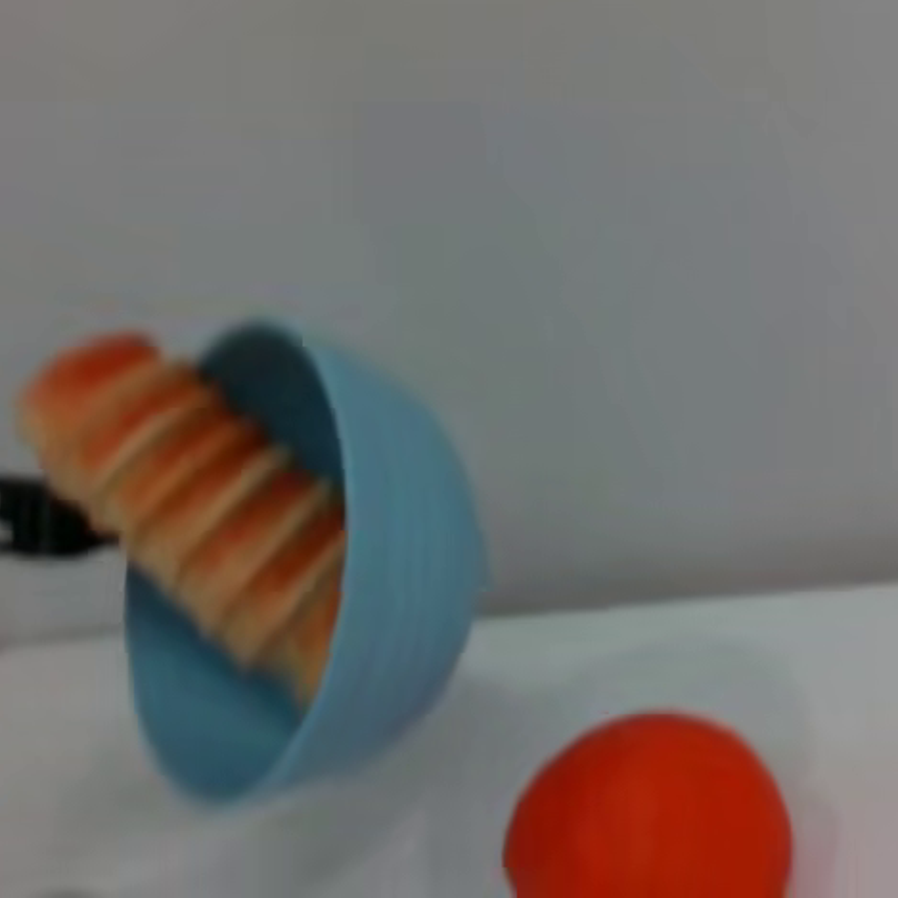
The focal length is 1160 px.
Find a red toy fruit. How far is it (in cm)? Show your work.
Position in the image: (659, 807)
Endpoints: (517, 806), (784, 806)
Span in pixels = 784 − 517 = 267 px
Actual span ≈ 7.8 cm
Depth = focal length × actual span / span in pixels = 1160 × 7.8 / 267 = 33.9 cm
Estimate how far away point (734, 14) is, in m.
0.426
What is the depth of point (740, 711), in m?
0.448
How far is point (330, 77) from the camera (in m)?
0.502
